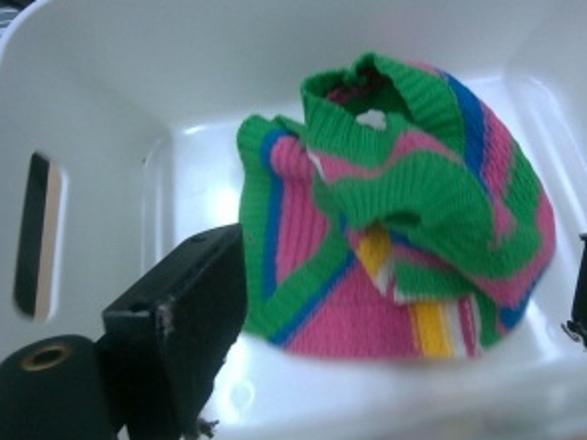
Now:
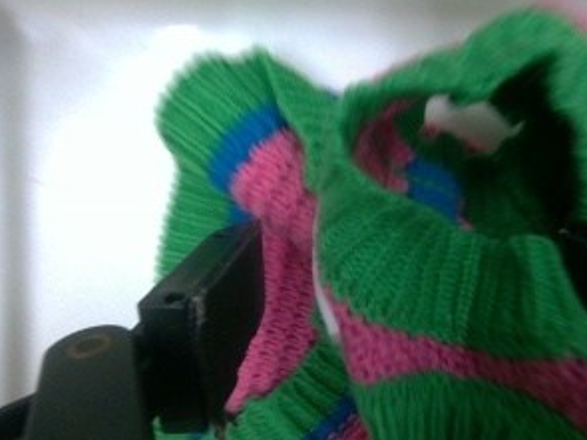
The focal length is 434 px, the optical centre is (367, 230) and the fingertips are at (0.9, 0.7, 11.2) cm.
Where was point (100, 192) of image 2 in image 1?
[210, 197]
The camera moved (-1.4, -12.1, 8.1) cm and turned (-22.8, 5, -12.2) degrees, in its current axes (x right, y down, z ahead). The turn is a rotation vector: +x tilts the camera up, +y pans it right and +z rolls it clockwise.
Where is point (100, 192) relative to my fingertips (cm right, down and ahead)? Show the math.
Match in image 1: (210, 197)
Lens distortion: small
With the camera's turn undone = (210, 197) rotated by (22.8, -5, 12.2) degrees = (173, -42)
Disparity in y = -42 - 192 = -234 px
Pixels from centre = -42 - 230 = -272 px
Depth = (focal length × move down - pixels from centre × move ahead) / disparity = (434 × (-12.1) - (-272) × 8.1) / (-234) = (-5251.4 - (-2203.2)) / (-234) = -3048.2 / (-234) = 13.0 cm
Right of the camera = (x - centre x) × depth / focal length = (100 - 367) × 13.0 / 434 = -8.0 cm
Down from the camera = (y - centre y) × depth / focal length = (192 - 230) × 13.0 / 434 = -1.1 cm
Offset = (right, down, depth) - fingertips = (-8.0, -1.1, 13.0) - (0.9, 0.7, 11.2) = (-8.9, -1.8, 1.8) cm
Would the fingertips close on that exact spot? no
